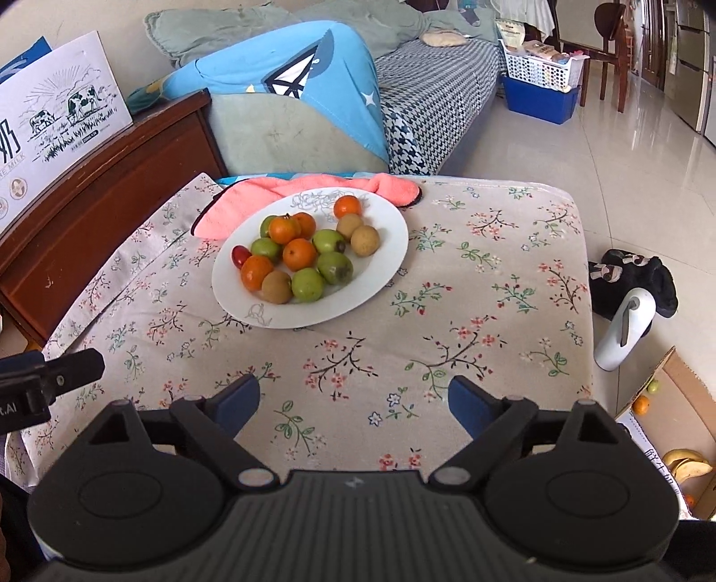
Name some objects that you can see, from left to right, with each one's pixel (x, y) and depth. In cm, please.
1. red fruit: [240, 254], 33.0 cm
2. pink towel: [242, 199], 41.8 cm
3. orange fruit: [253, 271], 30.1 cm
4. green fruit: [265, 246], 32.1 cm
5. brown round fruit: [276, 288], 28.7 cm
6. orange fruit: [282, 230], 31.1 cm
7. orange fruit: [300, 254], 30.3 cm
8. green fruit: [307, 285], 27.8 cm
9. orange fruit: [307, 224], 33.9 cm
10. green fruit: [325, 241], 30.9 cm
11. green fruit: [335, 267], 28.4 cm
12. orange fruit: [345, 205], 34.2 cm
13. brown round fruit: [365, 240], 30.4 cm
14. white oval plate: [372, 273], 29.4 cm
15. white laundry basket: [525, 67], 117.0 cm
16. blue plastic bin: [552, 106], 122.5 cm

